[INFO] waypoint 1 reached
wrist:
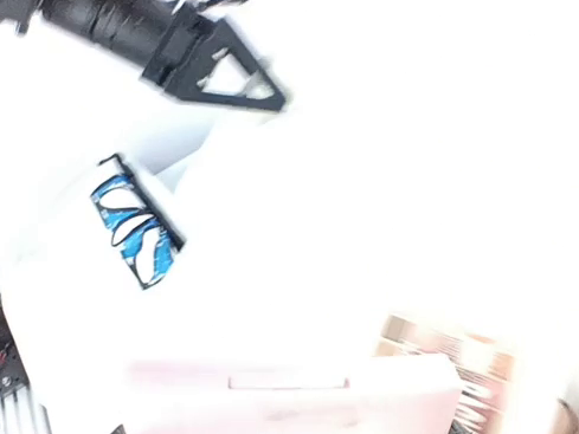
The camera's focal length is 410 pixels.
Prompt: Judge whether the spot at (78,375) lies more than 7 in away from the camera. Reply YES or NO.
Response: YES

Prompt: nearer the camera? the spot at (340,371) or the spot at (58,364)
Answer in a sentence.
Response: Measured from the camera, the closer of the spot at (340,371) and the spot at (58,364) is the spot at (340,371).

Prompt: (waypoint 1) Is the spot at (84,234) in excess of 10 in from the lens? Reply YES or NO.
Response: YES

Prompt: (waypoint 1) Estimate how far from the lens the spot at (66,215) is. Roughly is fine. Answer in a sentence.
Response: Relative to the camera, the spot at (66,215) sits at a depth of 20 in.

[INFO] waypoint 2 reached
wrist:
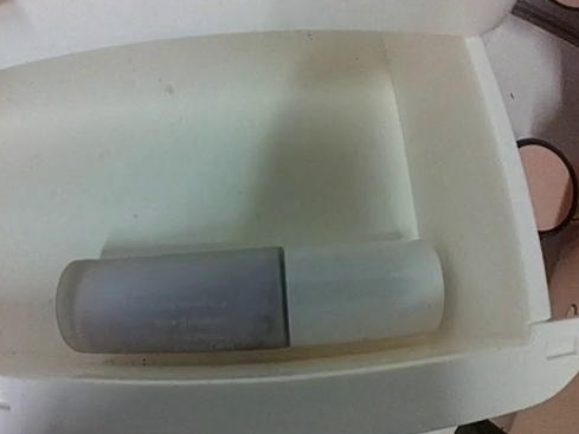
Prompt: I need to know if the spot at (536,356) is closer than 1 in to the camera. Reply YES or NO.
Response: NO

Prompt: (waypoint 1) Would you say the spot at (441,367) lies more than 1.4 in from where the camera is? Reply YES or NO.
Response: YES

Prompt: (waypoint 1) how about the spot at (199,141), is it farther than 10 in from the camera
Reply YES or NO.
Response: YES

